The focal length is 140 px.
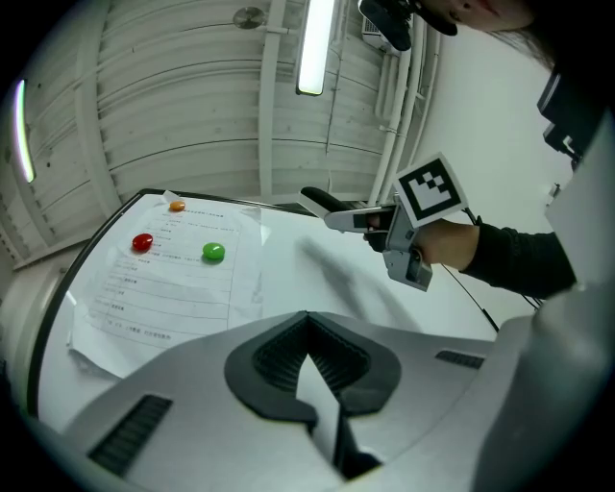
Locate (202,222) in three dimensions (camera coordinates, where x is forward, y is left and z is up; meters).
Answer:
(0.218, 0.181, 0.037)

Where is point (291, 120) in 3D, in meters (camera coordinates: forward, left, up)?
(1.109, 0.146, 1.148)

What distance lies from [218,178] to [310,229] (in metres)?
1.36

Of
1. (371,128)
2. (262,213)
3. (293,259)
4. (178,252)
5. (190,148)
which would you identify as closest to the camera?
(178,252)

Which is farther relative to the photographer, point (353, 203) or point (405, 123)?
point (353, 203)

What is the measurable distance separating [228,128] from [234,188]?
57.4 cm

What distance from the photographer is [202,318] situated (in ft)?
0.37

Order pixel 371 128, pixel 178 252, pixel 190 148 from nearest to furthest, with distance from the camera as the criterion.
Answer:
pixel 178 252 < pixel 190 148 < pixel 371 128

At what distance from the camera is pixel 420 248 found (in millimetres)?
167

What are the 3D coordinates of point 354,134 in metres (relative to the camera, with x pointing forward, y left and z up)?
(1.371, -0.527, 1.241)

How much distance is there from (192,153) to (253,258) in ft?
4.83

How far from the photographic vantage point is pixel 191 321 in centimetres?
10.7

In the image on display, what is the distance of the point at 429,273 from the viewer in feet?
0.55

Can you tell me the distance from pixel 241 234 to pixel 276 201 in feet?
4.05

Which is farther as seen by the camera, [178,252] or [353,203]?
[353,203]

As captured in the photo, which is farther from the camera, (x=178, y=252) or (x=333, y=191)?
(x=333, y=191)

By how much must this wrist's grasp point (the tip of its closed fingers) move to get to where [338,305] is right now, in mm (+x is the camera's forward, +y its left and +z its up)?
(77, -35, -30)

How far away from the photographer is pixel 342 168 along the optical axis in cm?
160.8

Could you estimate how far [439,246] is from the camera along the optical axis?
5.95 inches

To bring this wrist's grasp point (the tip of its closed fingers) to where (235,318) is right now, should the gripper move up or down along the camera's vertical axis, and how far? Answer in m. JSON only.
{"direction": "down", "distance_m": 0.022}

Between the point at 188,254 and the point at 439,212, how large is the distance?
29.8 cm

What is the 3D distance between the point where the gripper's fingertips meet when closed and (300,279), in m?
0.10

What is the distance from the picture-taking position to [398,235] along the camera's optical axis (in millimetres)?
153

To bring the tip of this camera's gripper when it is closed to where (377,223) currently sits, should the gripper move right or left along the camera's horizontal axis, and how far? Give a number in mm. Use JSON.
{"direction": "right", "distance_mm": 84}

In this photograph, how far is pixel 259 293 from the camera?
0.533 feet

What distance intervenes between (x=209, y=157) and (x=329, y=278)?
4.917 feet

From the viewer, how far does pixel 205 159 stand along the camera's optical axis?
1049mm
